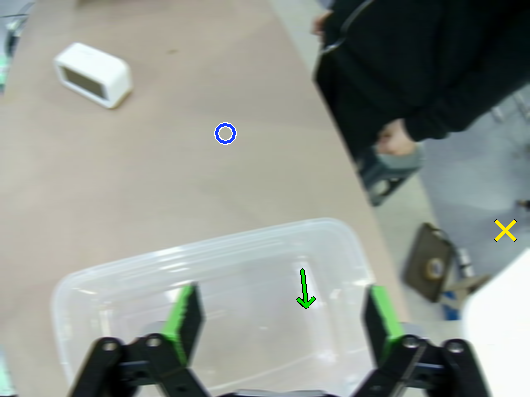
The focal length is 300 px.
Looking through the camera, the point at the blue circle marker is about 44 centimetres away.
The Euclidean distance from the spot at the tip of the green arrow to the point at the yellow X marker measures 228 centimetres.
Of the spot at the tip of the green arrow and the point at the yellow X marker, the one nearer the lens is the spot at the tip of the green arrow.
